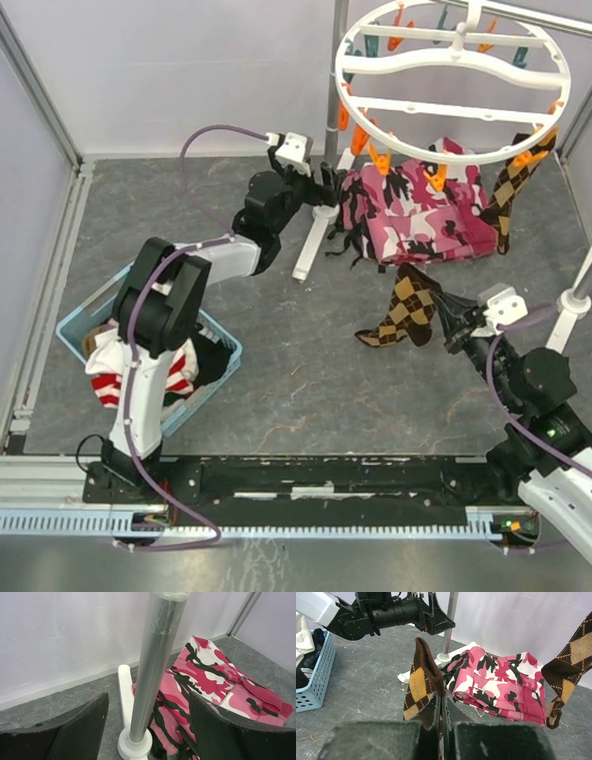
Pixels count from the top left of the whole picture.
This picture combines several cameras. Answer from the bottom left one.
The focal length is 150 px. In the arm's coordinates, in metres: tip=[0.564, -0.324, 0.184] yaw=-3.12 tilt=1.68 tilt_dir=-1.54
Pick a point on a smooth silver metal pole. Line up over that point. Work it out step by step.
Smooth silver metal pole: pixel (153, 662)
Where the gripper would land: (148, 695)
Gap right in the picture ~ 0.000 m
Gap up in the picture ~ -0.002 m
Picture right, in the arm's axes = (cos(yaw), sin(yaw)) = (cos(-3.12), sin(-3.12)) = (-1.000, -0.022)
Picture up, in the arm's axes = (-sin(yaw), cos(yaw)) = (0.022, -1.000)
Move = gap right * picture right + gap up * picture up = 0.000 * (-1.000, -0.022) + (-0.002) * (0.022, -1.000) = (0.000, 0.002) m
Goal = tip + move = (0.564, -0.324) + (0.000, 0.002) = (0.564, -0.322) m
Distance to move = sqrt(0.000**2 + 0.002**2) = 0.002 m
Lined up before moving (within 0.02 m)? 0.002 < 0.02, so yes
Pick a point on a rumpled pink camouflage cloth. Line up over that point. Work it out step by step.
Rumpled pink camouflage cloth: pixel (209, 676)
Where the gripper would land: (148, 695)
Gap right in the picture ~ 0.164 m
Gap up in the picture ~ 0.172 m
Picture right, in the arm's axes = (cos(yaw), sin(yaw)) = (cos(-3.12), sin(-3.12)) = (-1.000, -0.022)
Picture up, in the arm's axes = (-sin(yaw), cos(yaw)) = (0.022, -1.000)
Move = gap right * picture right + gap up * picture up = 0.164 * (-1.000, -0.022) + 0.172 * (0.022, -1.000) = (-0.160, -0.176) m
Goal = tip + move = (0.564, -0.324) + (-0.160, -0.176) = (0.404, -0.500) m
Distance to move = sqrt((-0.160)**2 + (-0.176)**2) = 0.238 m
Lined up before moving (within 0.02 m)? 0.238 >= 0.02, so no
